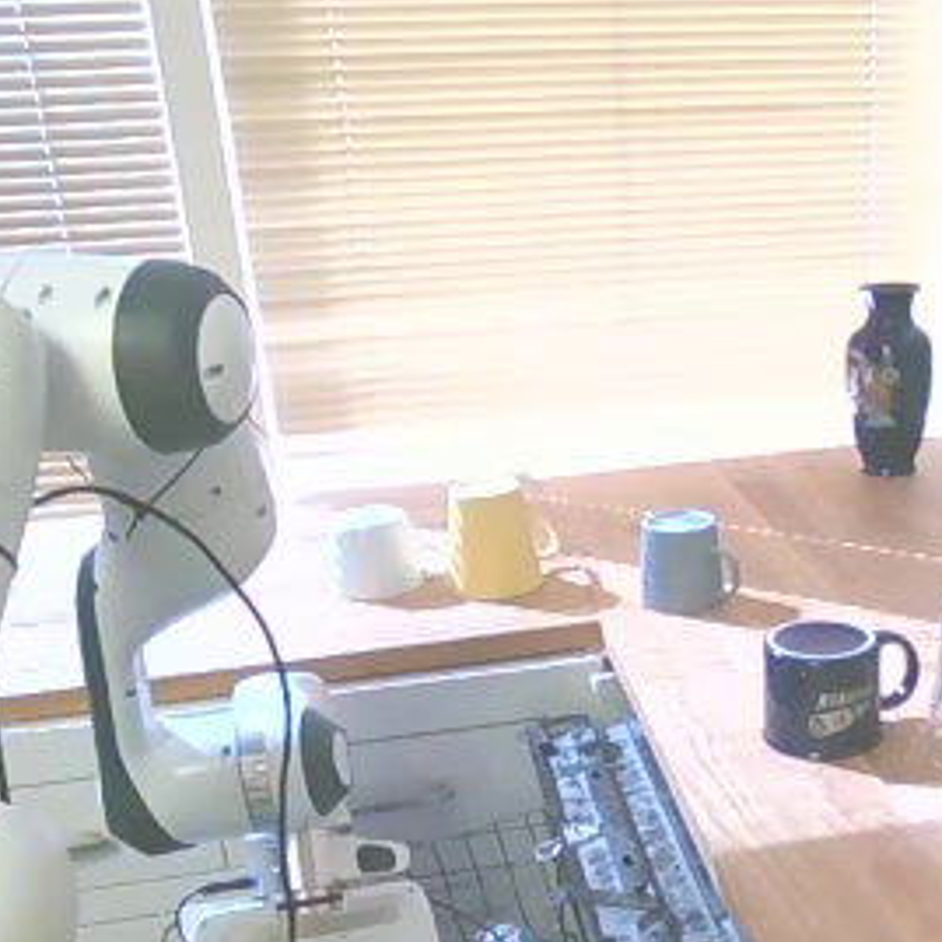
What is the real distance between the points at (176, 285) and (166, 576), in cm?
23.7
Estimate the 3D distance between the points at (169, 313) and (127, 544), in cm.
22.5
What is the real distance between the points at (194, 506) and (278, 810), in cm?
26.8
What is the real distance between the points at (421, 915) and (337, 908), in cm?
6.8
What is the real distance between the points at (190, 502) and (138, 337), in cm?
16.9
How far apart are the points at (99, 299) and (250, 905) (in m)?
0.559
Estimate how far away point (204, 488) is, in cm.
85.7
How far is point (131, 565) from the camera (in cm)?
89.3
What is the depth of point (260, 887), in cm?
110.9
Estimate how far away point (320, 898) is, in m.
1.124
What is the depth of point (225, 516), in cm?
87.8
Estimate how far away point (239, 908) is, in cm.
111.5
